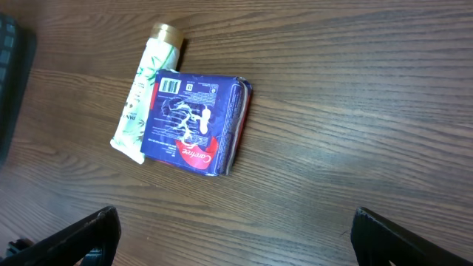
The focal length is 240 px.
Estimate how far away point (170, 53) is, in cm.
35.0
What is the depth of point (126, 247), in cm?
39.1
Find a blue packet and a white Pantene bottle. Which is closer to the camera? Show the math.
Blue packet: pixel (199, 102), depth ≈ 29.1 cm
White Pantene bottle: pixel (160, 58), depth ≈ 34.4 cm
Compare the depths: 29.1 < 34.4
Closer: blue packet
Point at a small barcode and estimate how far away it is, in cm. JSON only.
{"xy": [170, 85], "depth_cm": 31.1}
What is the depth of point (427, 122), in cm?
25.0
